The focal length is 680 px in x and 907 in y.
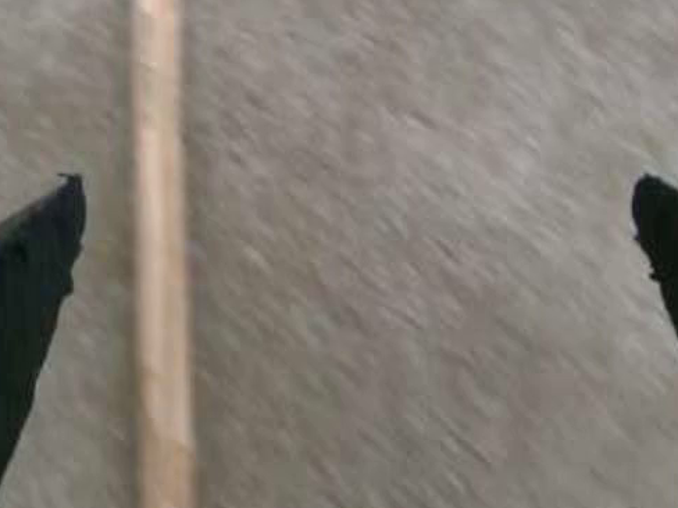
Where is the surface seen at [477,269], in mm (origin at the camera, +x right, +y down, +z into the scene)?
(49, 4, 245)

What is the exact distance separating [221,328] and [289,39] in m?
0.09

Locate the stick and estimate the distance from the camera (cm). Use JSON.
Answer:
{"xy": [157, 164], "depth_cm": 21.5}

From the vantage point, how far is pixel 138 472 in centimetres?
20.5

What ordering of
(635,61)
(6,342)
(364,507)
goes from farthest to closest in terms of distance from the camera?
1. (635,61)
2. (364,507)
3. (6,342)

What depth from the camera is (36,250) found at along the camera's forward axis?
107 mm

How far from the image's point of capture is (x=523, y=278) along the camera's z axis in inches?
9.70

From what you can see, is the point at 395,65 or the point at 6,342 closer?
the point at 6,342

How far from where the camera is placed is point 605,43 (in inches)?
11.25

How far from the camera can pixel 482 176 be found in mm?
257

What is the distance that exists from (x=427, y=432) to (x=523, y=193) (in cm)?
8.0

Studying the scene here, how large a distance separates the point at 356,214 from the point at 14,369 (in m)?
0.16

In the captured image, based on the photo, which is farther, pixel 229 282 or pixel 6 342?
pixel 229 282

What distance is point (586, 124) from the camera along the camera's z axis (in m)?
0.27

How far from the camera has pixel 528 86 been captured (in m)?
0.27

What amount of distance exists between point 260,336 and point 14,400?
0.13 m

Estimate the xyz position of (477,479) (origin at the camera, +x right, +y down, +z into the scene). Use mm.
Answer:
(44, 54, 223)

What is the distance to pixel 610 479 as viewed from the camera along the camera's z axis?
22.9 centimetres
